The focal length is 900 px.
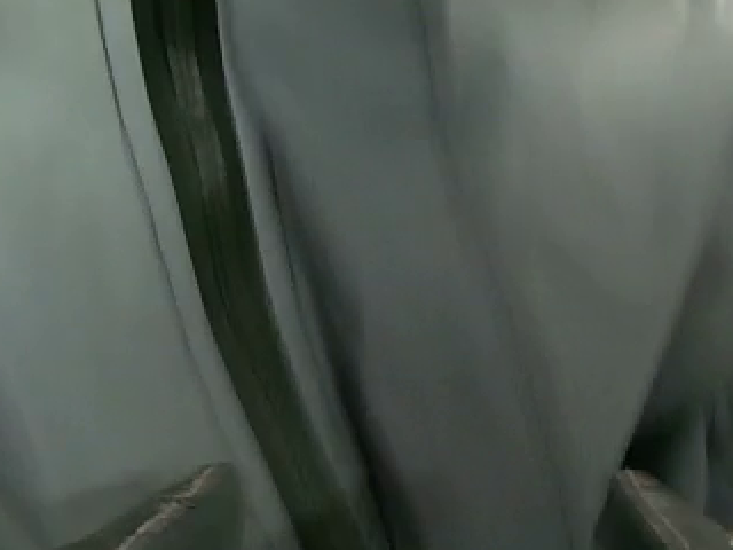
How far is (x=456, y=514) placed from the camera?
0.169m

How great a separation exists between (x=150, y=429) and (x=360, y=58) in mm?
75

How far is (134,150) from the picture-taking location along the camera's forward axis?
0.162m

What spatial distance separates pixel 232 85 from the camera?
0.163 meters

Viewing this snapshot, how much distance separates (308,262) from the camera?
0.165 metres

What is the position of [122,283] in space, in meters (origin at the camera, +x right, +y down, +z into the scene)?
(-0.042, 0.002, 0.162)

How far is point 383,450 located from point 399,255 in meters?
0.036

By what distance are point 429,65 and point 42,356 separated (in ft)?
0.279

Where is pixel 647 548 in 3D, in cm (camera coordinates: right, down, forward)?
(3.7, 3.6, 11.2)

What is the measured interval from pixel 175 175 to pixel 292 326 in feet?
0.107

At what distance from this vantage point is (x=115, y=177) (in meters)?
0.162

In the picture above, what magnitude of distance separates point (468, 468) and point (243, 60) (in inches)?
3.31

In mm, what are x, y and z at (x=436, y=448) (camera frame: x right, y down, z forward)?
(13, 33, 168)

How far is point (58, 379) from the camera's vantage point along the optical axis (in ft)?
0.526

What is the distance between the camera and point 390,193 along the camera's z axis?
16.6cm

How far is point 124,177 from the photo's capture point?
16.2cm

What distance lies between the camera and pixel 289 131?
6.45 inches
